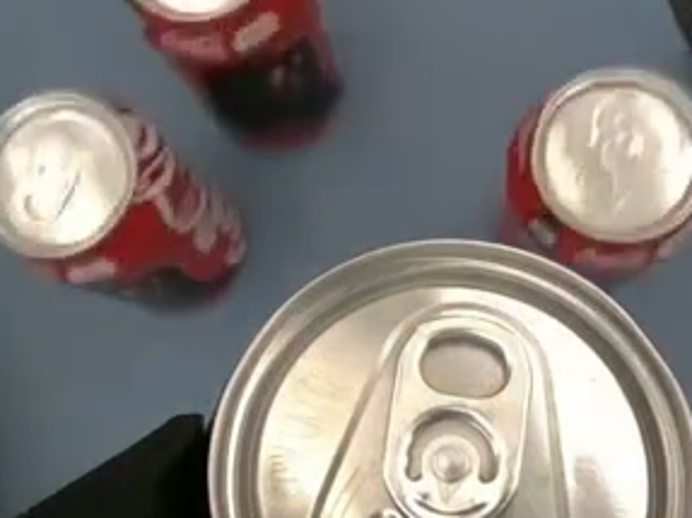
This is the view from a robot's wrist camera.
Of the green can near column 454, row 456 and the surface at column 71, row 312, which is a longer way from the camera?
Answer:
the surface at column 71, row 312
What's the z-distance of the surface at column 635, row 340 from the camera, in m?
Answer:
0.097 m
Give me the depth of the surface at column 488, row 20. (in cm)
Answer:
38.1 cm
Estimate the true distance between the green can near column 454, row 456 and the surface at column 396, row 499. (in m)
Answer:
0.009 m
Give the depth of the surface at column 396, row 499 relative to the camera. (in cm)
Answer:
9.0 cm
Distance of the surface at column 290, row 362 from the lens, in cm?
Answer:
9.8 cm
